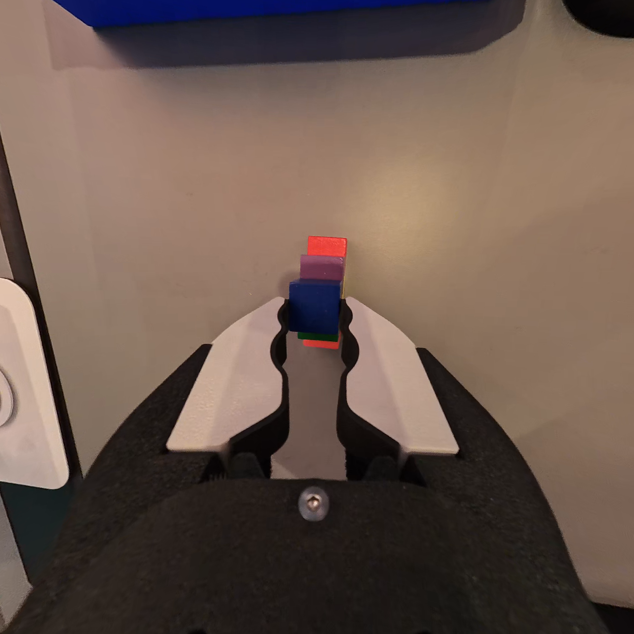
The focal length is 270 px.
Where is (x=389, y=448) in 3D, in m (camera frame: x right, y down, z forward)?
(0.017, 0.032, 0.064)

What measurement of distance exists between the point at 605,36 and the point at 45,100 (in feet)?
1.22

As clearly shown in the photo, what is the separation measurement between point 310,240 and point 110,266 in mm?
178

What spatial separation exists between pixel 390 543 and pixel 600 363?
239 mm

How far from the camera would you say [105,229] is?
218 mm

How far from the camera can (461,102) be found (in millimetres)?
168

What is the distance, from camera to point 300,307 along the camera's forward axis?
0.435 ft

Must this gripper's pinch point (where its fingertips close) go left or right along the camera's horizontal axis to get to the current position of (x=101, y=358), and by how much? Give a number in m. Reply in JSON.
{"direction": "left", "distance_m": 0.199}

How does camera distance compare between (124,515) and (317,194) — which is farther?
(317,194)

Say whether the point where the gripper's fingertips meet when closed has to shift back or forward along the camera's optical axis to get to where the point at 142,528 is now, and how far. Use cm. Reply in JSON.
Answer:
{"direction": "back", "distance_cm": 9.9}

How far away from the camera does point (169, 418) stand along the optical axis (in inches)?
2.69

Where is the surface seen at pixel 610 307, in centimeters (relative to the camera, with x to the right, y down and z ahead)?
(19.9, -0.7, 18.1)

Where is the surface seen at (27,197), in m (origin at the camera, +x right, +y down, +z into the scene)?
(-0.240, -0.099, 0.221)

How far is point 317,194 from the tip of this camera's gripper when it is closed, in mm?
93

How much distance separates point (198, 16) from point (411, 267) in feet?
0.71

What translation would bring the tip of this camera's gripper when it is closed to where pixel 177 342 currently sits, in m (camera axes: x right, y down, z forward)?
(-0.121, 0.030, 0.088)

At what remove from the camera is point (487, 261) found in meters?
0.19

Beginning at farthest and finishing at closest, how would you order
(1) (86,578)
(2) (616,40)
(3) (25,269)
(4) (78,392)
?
(4) (78,392) → (3) (25,269) → (2) (616,40) → (1) (86,578)

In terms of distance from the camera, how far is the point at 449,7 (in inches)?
6.22

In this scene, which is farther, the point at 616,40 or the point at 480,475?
the point at 616,40

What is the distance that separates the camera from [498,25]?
6.17 inches

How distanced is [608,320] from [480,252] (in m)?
0.10

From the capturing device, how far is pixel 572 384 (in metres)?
0.20

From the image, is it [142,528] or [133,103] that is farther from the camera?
[133,103]

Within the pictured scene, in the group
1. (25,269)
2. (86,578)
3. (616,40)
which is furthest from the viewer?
(25,269)

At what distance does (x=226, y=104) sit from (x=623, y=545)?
0.46m

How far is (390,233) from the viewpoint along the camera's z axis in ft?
0.62
